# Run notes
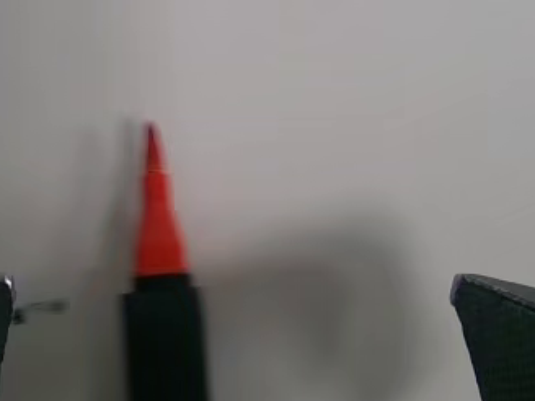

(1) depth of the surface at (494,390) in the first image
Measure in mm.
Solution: 93 mm
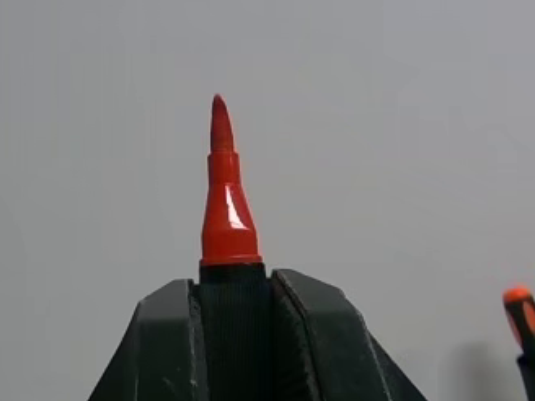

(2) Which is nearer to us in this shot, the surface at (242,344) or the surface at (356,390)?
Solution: the surface at (356,390)
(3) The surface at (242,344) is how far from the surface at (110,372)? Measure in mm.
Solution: 23 mm
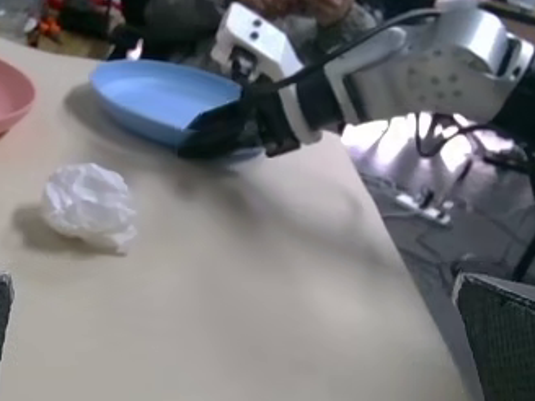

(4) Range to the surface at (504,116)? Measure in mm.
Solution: 440 mm
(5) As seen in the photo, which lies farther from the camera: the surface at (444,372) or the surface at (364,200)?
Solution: the surface at (364,200)
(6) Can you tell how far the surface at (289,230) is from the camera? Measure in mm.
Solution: 482 mm
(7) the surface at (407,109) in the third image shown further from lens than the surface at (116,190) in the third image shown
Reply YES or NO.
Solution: YES
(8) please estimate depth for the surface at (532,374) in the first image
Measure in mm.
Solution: 84 mm
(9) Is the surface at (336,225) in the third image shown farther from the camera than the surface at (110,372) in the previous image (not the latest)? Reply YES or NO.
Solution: YES
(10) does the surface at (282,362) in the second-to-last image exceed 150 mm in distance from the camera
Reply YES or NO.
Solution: NO
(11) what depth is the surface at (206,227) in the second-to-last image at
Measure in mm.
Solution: 100 mm
